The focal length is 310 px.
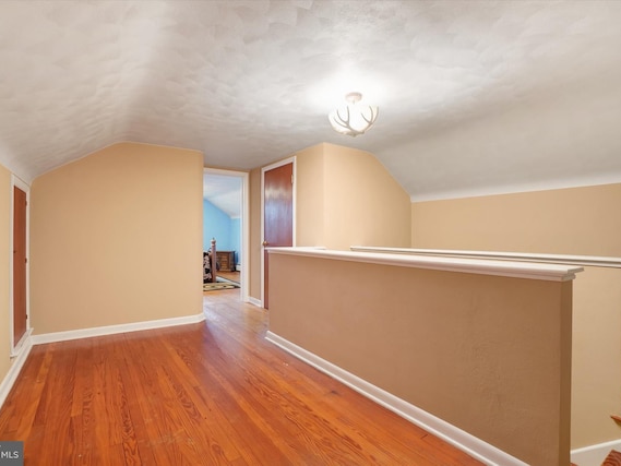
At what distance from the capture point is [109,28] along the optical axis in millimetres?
1339

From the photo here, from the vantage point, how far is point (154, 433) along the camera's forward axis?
1.70 m

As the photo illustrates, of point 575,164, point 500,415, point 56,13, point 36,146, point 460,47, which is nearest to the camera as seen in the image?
point 56,13

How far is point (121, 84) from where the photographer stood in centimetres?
196

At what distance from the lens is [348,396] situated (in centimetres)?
214

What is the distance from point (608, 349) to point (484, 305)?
1.28 meters

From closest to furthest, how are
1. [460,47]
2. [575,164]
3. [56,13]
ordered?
[56,13], [460,47], [575,164]

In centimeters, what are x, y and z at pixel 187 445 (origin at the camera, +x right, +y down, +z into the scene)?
(-65, 112, 161)

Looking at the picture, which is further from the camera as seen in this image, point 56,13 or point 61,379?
point 61,379

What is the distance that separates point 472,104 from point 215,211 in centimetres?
817

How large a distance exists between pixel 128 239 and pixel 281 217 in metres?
1.90

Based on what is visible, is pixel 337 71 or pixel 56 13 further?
pixel 337 71

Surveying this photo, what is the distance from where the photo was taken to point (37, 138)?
2.11 m

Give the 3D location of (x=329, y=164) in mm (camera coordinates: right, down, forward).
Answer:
(215, -826, 3756)

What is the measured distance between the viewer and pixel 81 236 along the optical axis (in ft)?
10.6

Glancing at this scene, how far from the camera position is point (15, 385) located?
2179 mm

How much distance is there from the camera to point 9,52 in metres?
1.17

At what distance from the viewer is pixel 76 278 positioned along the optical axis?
3.19 m

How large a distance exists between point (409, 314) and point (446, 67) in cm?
161

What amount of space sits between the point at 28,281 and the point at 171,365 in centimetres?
175

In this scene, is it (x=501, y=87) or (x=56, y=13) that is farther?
(x=501, y=87)

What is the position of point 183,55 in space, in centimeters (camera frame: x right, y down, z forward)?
(-75, -104, 179)

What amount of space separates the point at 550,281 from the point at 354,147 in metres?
2.95
